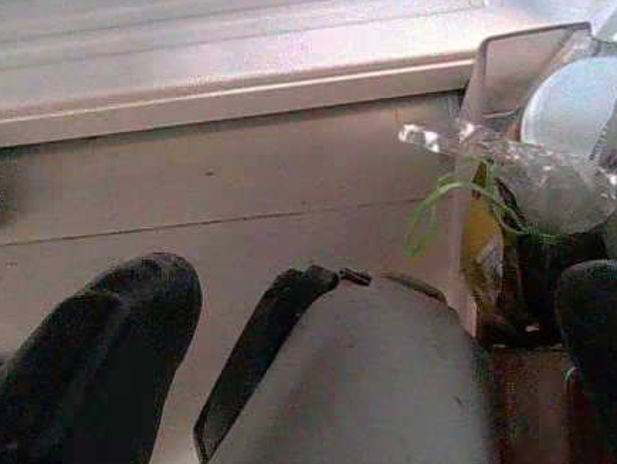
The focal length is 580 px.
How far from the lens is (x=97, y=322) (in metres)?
0.072

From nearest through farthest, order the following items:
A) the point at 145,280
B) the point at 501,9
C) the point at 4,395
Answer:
the point at 4,395
the point at 145,280
the point at 501,9

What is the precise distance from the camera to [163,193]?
480 millimetres

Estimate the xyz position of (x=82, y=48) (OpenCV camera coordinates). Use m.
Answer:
(-0.171, -0.139, 0.442)

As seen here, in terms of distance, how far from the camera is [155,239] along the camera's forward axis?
0.491 meters

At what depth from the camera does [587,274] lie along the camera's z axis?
9.1cm

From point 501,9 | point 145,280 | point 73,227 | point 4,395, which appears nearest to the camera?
point 4,395

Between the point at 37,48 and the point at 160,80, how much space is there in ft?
0.321

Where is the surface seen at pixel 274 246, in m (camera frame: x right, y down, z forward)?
(-0.027, 0.012, 0.476)

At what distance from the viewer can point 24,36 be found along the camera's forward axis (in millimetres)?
442

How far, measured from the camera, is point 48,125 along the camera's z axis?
1.536ft

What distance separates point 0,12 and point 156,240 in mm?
208

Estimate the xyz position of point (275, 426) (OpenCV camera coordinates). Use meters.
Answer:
(-0.006, 0.037, 0.111)

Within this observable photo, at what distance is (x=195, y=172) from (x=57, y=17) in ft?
0.497

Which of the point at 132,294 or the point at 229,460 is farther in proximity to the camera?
the point at 229,460

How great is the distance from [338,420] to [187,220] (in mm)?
390

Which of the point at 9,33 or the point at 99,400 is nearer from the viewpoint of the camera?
the point at 99,400

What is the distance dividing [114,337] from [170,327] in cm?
1.9

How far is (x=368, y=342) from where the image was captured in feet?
0.452

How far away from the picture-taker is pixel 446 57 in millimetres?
397

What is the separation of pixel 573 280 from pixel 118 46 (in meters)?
0.420

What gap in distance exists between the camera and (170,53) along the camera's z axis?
434 millimetres

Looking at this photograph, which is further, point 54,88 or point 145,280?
point 54,88
